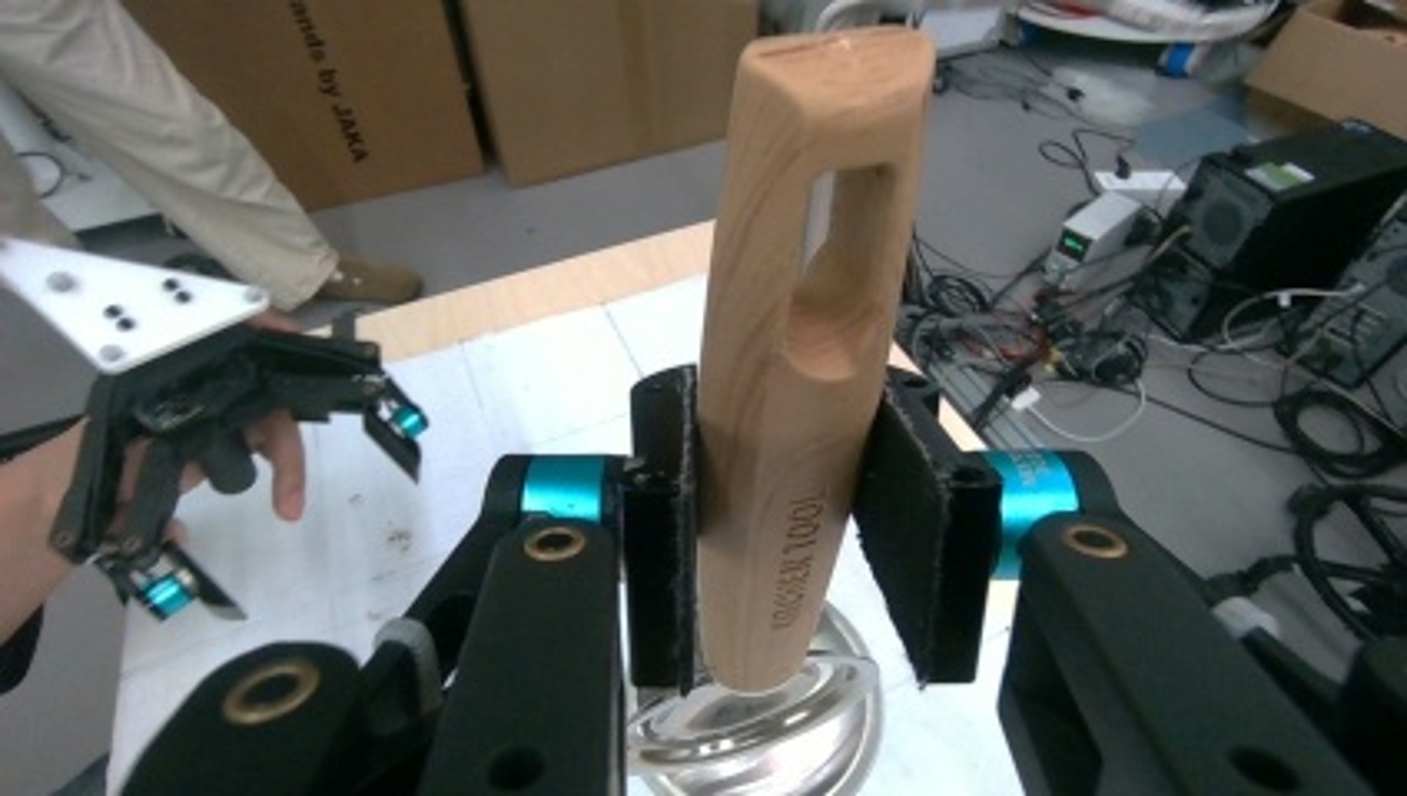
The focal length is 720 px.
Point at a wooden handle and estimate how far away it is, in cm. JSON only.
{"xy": [834, 91], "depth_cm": 6.6}
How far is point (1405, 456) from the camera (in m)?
1.276
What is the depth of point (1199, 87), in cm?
223.1
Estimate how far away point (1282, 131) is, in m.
2.001
